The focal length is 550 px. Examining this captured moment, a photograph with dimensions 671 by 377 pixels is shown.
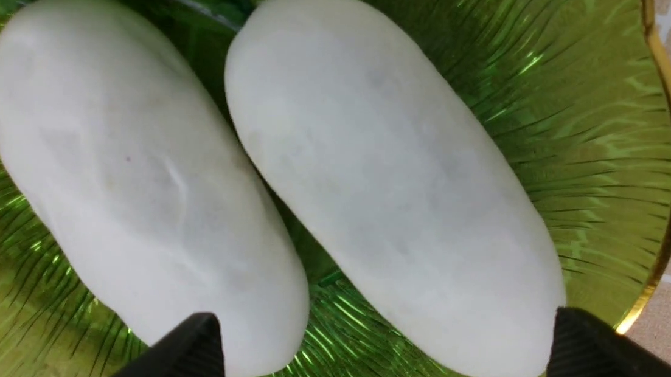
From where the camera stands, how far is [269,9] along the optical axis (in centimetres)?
14.7

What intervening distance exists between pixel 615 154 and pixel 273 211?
104 mm

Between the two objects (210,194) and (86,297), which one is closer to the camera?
(210,194)

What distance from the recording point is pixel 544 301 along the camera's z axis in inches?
5.97

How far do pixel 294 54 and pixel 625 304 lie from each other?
11.9cm

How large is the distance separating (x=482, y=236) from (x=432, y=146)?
0.03m

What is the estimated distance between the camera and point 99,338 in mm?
214

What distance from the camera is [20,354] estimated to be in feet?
0.67

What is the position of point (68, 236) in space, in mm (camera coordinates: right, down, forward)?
(-72, 13, 155)

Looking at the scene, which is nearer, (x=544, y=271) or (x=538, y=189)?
(x=544, y=271)

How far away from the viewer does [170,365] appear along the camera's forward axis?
9.3 cm

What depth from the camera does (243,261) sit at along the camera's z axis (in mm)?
156

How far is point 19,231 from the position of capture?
0.21m

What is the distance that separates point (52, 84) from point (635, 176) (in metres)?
0.16

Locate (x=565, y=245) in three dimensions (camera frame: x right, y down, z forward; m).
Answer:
(0.076, 0.019, 0.179)

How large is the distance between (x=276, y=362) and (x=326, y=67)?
0.09 meters

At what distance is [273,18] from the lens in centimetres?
14.4

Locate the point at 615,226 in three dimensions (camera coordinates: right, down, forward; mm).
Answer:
(85, 12, 164)

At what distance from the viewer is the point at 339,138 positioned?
140 millimetres

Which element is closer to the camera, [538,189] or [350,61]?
[350,61]

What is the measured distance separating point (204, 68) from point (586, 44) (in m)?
0.12
